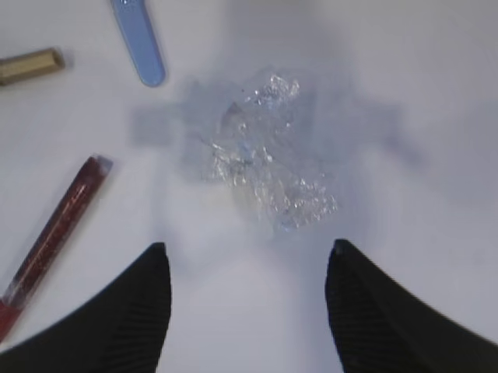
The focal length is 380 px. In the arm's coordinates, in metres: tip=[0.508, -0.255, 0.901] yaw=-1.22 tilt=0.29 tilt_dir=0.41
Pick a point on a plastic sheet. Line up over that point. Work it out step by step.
Plastic sheet: at (261, 163)
Where the gripper would land: (246, 187)
Gap right in the picture ~ 0.010 m
Gap up in the picture ~ 0.015 m
Picture right, in the arm's axes = (cos(yaw), sin(yaw)) = (cos(-1.22), sin(-1.22)) = (0.344, -0.939)
Picture up, in the arm's axes = (-sin(yaw), cos(yaw)) = (0.939, 0.344)
Move = gap right * picture right + gap up * picture up = 0.010 * (0.344, -0.939) + 0.015 * (0.939, 0.344) = (0.018, -0.004) m
Goal = tip + move = (0.508, -0.255) + (0.018, -0.004) = (0.526, -0.259) m
Length of the move = sqrt(0.018**2 + (-0.004)**2) = 0.018 m
Lined up already (within 0.02 m)? 0.018 < 0.02, so yes
